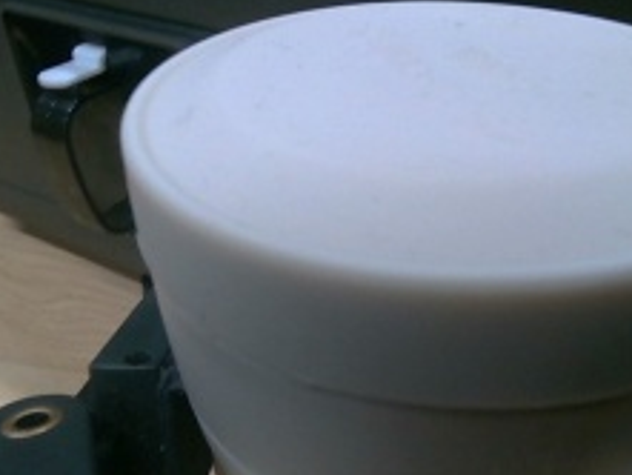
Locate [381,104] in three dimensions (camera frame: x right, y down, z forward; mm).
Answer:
(6, -12, 58)

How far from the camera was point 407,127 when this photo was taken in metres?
0.055

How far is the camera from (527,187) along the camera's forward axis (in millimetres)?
47

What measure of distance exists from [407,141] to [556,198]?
0.53 inches

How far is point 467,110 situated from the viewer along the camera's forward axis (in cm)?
5.7

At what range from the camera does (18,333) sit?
248 millimetres

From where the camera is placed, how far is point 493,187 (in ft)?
0.156

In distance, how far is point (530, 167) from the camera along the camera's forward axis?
0.049 metres

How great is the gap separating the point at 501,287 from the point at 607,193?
0.014m

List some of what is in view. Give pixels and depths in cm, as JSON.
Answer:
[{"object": "lid", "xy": [464, 196], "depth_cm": 4.7}]

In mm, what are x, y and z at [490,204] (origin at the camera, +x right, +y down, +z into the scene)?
(13, -2, 46)

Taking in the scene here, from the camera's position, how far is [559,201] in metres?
0.046

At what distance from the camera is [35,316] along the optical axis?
255mm
